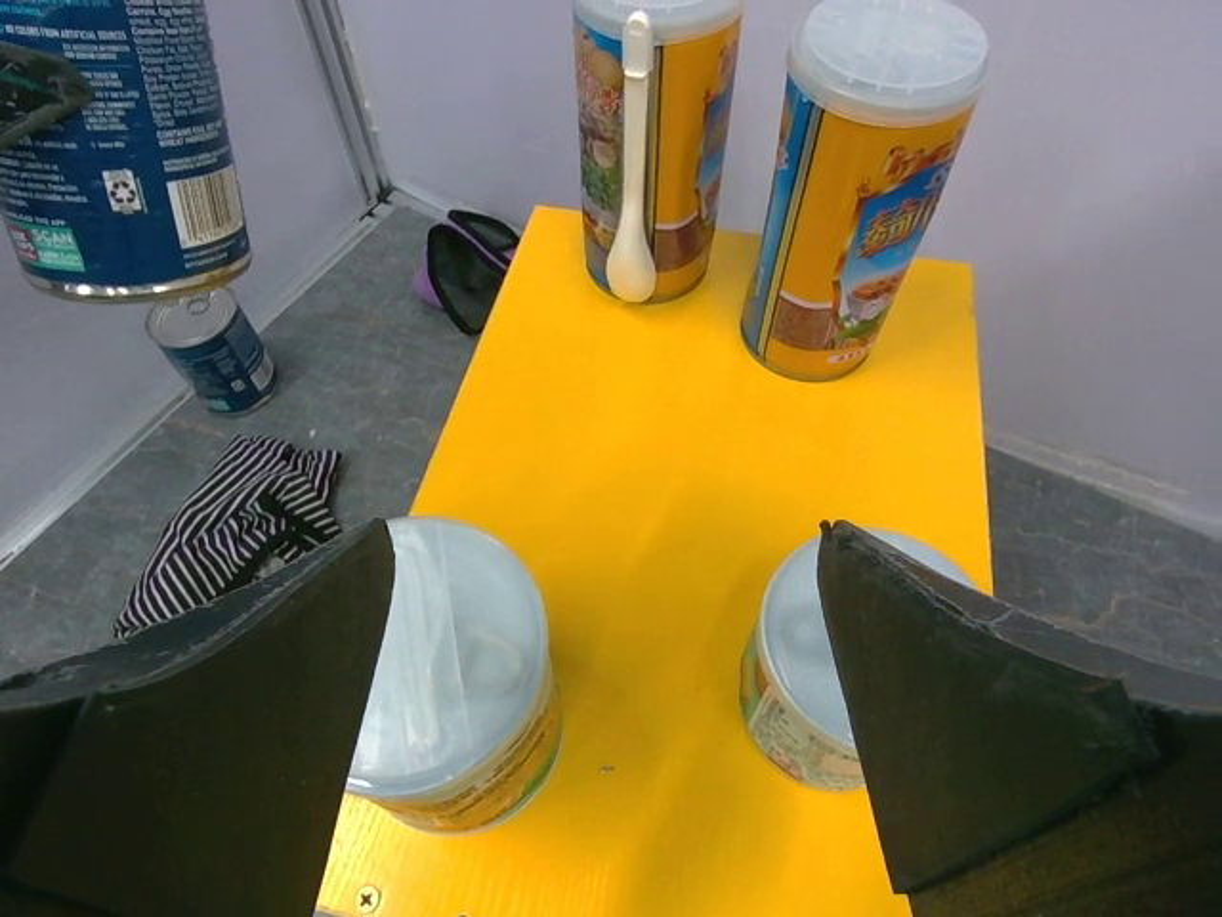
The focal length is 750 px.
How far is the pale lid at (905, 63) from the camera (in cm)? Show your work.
Actual size ≈ 6.1 cm
Opposite edges: (791, 63), (986, 63)
Apparent size = 986 - 791 = 195 px
Depth = focal length · actual size / apparent size = 750 · 6.1 / 195 = 23.5 cm
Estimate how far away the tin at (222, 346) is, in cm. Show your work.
Actual size ≈ 8.0 cm
Opposite edges: (180, 373), (253, 327)
Apparent size = √((253 - 180)² + (373 - 327)²) = 86 px
Depth = focal length · actual size / apparent size = 750 · 8.0 / 86 = 69.8 cm
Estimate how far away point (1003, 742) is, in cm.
8.0
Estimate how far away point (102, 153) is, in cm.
25.9
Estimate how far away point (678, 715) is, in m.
0.268
